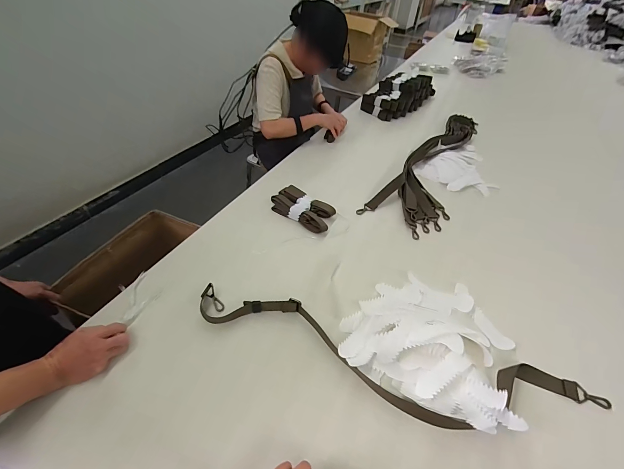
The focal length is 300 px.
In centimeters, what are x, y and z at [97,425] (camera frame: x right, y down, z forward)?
(-36.2, 32.3, 51.0)

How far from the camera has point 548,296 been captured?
2.715 feet

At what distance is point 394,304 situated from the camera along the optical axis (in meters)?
0.713

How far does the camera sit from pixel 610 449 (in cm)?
54.1

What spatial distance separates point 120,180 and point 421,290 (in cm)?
224.3

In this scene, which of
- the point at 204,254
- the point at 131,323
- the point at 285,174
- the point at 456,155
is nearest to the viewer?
the point at 131,323

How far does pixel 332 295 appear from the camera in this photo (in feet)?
2.412

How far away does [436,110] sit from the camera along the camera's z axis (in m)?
1.735

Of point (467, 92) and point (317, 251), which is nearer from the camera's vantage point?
point (317, 251)

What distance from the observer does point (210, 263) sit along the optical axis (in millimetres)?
738

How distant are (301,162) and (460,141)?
771 millimetres

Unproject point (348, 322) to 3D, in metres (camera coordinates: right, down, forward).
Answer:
(0.080, 0.195, 0.668)

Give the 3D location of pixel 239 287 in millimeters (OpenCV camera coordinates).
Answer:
(-174, 128, 726)

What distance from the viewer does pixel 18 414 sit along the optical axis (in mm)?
499

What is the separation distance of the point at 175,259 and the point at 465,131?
55.14 inches

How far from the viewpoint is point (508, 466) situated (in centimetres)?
49.8

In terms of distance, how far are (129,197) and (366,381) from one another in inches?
94.21

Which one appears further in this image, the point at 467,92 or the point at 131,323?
the point at 467,92

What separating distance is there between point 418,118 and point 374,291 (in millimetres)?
1217

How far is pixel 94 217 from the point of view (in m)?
2.148

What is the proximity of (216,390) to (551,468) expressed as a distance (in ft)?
1.927

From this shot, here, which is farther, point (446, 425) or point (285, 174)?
point (285, 174)

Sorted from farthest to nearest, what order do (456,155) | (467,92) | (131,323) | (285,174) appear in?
(467,92) > (456,155) > (285,174) > (131,323)
